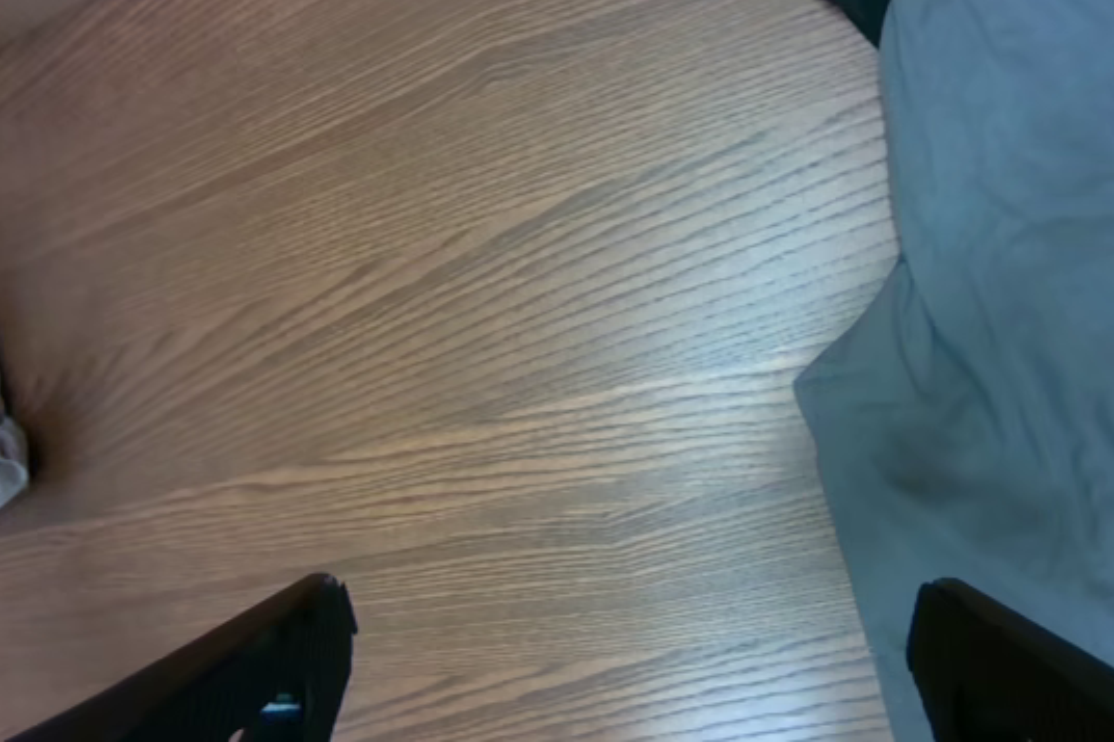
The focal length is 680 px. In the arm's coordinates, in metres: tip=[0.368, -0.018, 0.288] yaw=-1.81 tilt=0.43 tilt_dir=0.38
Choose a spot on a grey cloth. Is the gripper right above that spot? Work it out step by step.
Grey cloth: pixel (1048, 402)
Going straight down, the gripper lands at: (767, 387)
Error right in the image ≈ 0.132 m
Error up in the image ≈ 0.001 m
Image right, in the arm's axes = (cos(yaw), sin(yaw)) = (cos(-1.81), sin(-1.81)) = (-0.237, -0.972)
Image up, in the arm's axes = (-sin(yaw), cos(yaw)) = (0.972, -0.237)
Move = error right · image right + error up · image up = 0.132 · (-0.237, -0.972) + 0.001 · (0.972, -0.237) = (-0.030, -0.129) m
Target = tip + move = (0.368, -0.018) + (-0.030, -0.129) = (0.338, -0.147) m
Length of the move = √((-0.030)² + (-0.129)²) = 0.132 m
Lined up (within 0.02 m)? 0.132 ≥ 0.02, so no
